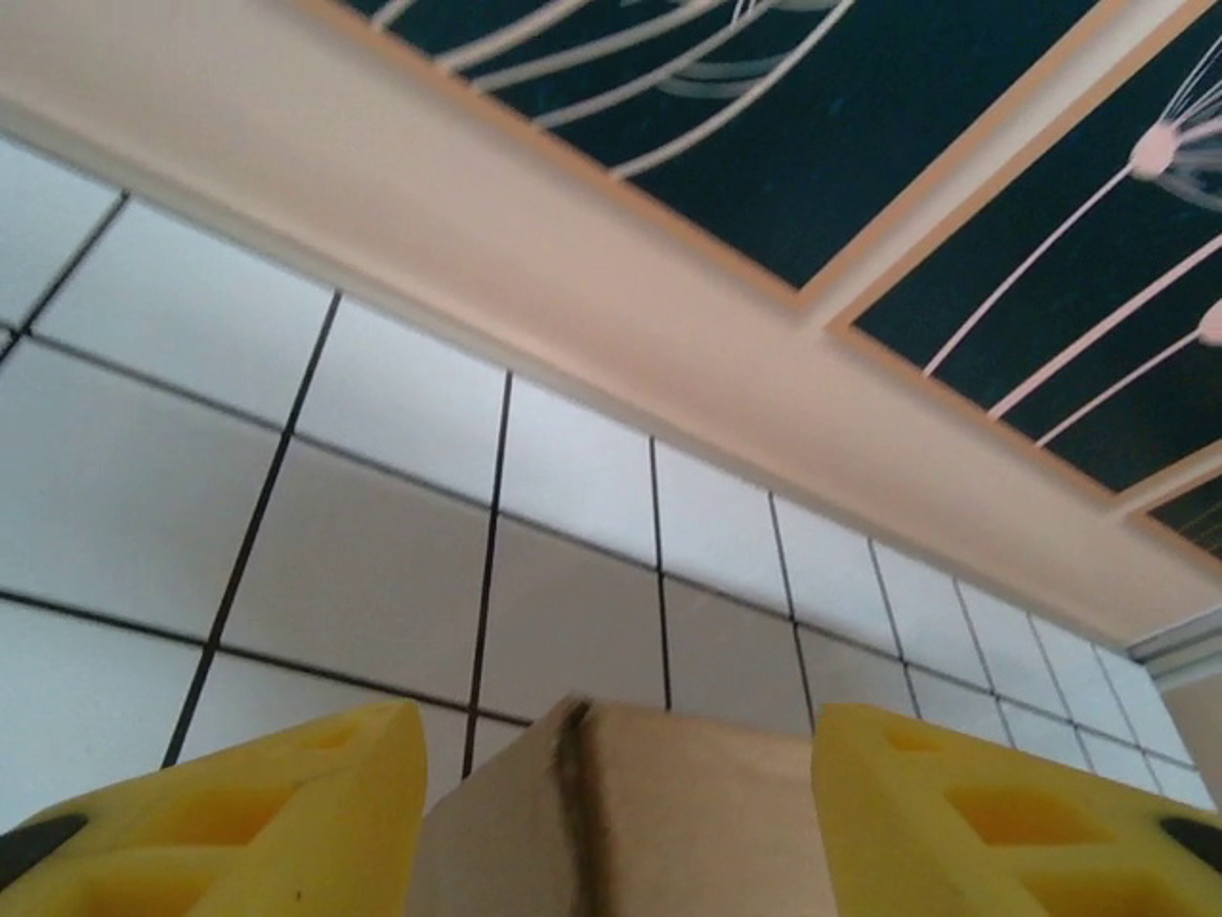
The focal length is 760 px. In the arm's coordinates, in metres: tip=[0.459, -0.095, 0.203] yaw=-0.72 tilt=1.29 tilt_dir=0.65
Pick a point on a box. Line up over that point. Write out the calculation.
Box: at (667, 810)
Going straight down, the gripper lands: below the image
Offset right in the image: about 0.032 m
Offset up in the image: about 0.007 m
Image right, in the arm's axes = (cos(yaw), sin(yaw)) = (cos(-0.72), sin(-0.72)) = (0.752, -0.659)
Image up, in the arm's axes = (-sin(yaw), cos(yaw)) = (0.659, 0.752)
Move = offset right * image right + offset up * image up = 0.032 * (0.752, -0.659) + 0.007 * (0.659, 0.752) = (0.029, -0.016) m
New position = tip + move = (0.459, -0.095) + (0.029, -0.016) = (0.488, -0.111) m
Distance to move = sqrt(0.029^2 + (-0.016)^2) = 0.033 m
Lined up before moving (within 0.02 m)? 0.033 >= 0.02, so no
